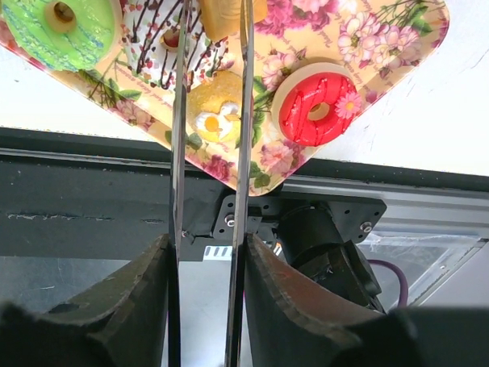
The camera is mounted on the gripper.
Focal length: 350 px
Along the image's horizontal, which way should someone push the red donut at pixel (319, 85) to move it toward the green donut at pixel (69, 52), left or right? -> left
If a scanner moves across this frame right to left, which of the green donut at pixel (69, 52) or the red donut at pixel (319, 85) gets scanned earlier? -> the red donut
